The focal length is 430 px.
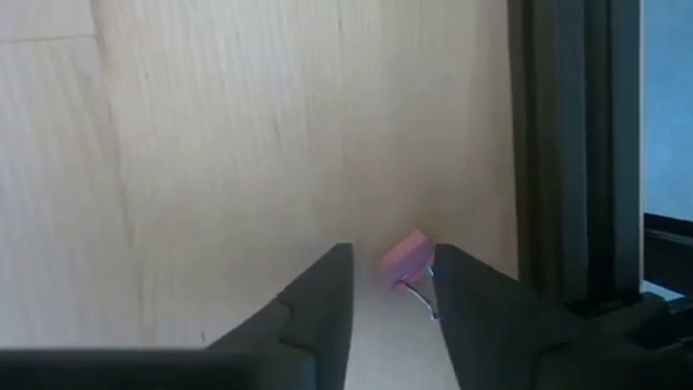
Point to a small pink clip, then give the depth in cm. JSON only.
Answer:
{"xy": [407, 256], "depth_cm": 11.0}

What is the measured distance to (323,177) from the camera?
10.6 centimetres

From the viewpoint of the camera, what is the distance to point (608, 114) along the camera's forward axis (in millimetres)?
98

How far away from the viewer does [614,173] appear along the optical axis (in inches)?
3.88

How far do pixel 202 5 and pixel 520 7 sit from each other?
75mm

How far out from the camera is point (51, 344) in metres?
0.106

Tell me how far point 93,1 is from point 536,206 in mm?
115

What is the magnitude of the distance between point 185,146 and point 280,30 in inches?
1.41

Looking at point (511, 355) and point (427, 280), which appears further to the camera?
point (427, 280)

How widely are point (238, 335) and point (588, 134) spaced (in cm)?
8.9

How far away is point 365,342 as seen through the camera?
112 mm

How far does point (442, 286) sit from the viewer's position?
0.319 ft

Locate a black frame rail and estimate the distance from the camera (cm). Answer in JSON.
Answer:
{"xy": [571, 137], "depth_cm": 10.0}

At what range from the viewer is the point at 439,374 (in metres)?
0.115

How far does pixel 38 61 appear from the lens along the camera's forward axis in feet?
0.321

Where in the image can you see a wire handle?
(424,298)

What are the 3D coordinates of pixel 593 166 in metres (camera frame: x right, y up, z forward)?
(0.059, 0.007, 0.101)

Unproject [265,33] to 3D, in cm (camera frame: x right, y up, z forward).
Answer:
(-1.9, 3.8, 10.1)

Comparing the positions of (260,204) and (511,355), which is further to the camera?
(260,204)
